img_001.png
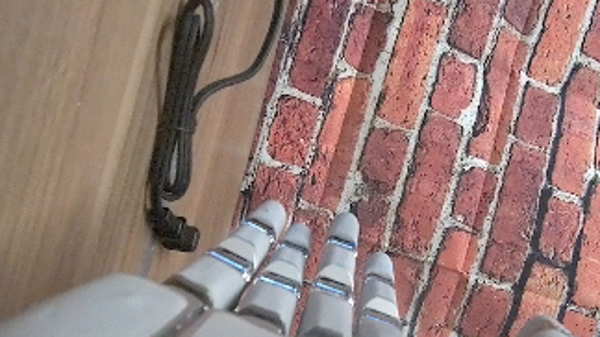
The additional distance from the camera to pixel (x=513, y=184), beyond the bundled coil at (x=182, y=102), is 297 mm.
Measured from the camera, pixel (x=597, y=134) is 600 mm away.
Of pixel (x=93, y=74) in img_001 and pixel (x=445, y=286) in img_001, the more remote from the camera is pixel (x=445, y=286) in img_001.
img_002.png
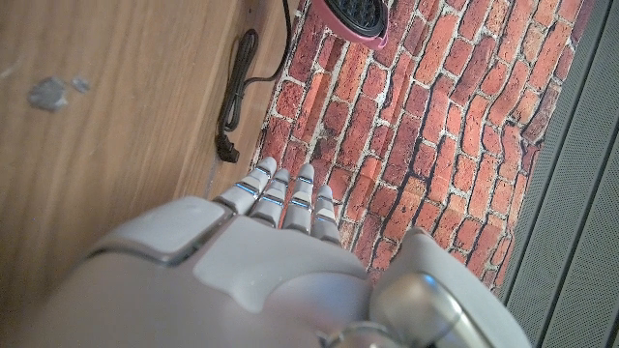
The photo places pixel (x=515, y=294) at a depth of 1216 mm.
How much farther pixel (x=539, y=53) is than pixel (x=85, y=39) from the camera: 551 mm.
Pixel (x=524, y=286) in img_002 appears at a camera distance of 1191 mm.
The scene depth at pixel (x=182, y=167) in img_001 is 289 mm.
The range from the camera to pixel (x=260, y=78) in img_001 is 546 mm.
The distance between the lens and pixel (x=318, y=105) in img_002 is 590 mm.
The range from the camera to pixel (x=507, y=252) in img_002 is 669 mm.
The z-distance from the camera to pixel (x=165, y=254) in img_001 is 341 mm.
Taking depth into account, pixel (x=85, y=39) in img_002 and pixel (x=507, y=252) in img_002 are 947 mm apart.
